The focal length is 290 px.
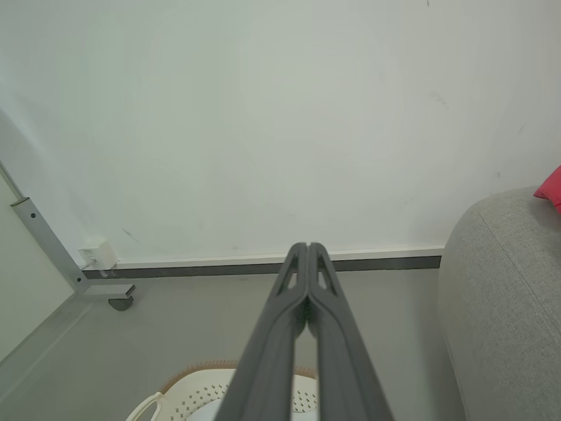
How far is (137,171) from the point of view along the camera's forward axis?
0.815 metres

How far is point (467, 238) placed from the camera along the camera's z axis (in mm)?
365

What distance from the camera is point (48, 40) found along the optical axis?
702 mm

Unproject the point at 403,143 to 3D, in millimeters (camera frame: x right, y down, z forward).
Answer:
(264, -145, 602)

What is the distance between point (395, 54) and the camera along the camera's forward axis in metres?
0.532

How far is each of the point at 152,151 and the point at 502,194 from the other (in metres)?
0.764

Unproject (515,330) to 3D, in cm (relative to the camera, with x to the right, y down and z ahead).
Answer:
(22.1, 11.3, 23.4)

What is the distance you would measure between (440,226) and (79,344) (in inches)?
40.34

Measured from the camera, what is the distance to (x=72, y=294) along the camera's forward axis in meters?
0.875

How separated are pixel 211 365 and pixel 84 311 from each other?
0.669 m

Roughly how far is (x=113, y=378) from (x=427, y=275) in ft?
2.702

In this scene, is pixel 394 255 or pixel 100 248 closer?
pixel 394 255

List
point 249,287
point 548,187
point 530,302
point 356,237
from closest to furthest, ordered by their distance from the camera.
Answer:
point 530,302 → point 548,187 → point 356,237 → point 249,287

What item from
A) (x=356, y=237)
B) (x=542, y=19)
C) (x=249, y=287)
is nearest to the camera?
(x=542, y=19)

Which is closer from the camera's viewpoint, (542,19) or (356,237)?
(542,19)

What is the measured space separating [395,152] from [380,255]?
27.5 centimetres

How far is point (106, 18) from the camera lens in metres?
0.645

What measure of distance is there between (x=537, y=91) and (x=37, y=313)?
1.269m

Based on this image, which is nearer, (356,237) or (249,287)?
(356,237)

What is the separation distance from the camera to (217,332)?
0.727 m

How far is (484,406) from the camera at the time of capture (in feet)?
0.842

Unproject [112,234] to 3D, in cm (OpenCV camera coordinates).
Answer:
(-53.8, 8.0, 96.2)

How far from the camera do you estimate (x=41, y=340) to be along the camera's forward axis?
0.790 m
